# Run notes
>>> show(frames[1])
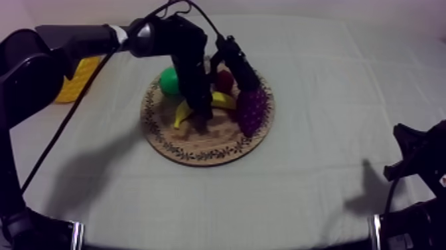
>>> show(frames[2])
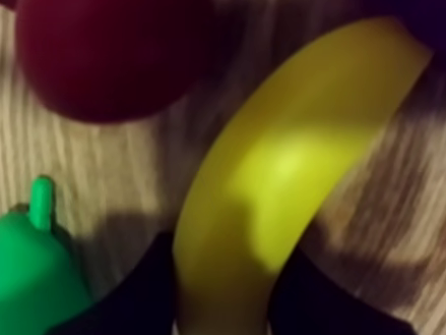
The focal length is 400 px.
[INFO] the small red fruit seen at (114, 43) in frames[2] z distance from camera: 2.9 inches
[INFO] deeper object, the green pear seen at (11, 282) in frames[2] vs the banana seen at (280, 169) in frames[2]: The green pear
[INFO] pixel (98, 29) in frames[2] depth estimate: 2.8 inches
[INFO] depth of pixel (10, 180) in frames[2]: 5.5 inches
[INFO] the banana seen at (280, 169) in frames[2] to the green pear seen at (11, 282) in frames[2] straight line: 3.8 inches
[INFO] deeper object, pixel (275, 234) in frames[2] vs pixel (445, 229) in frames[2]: Pixel (445, 229) in frames[2]
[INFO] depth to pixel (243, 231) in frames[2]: 3.6 inches
